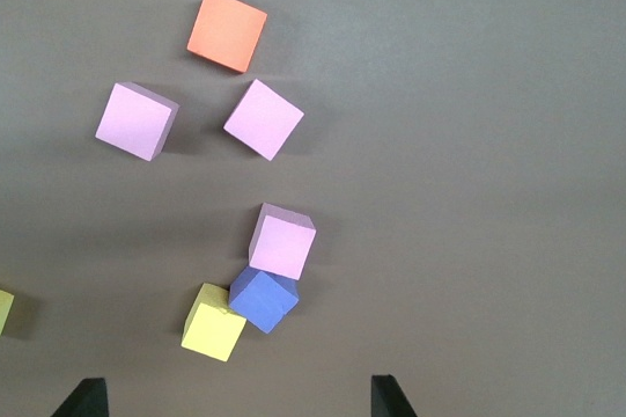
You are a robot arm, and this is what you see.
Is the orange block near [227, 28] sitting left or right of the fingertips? Left
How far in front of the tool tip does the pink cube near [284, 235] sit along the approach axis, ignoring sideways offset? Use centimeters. 33 cm
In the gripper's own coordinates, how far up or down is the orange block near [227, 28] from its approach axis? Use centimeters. Up: 21 cm
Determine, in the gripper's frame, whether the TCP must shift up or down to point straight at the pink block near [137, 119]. Up
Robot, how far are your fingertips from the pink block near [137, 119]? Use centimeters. 35 cm
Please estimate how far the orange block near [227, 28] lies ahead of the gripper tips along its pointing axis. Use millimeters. 293 mm
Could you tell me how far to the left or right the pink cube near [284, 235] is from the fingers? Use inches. Right: 1 in
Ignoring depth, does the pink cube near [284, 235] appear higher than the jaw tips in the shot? Yes
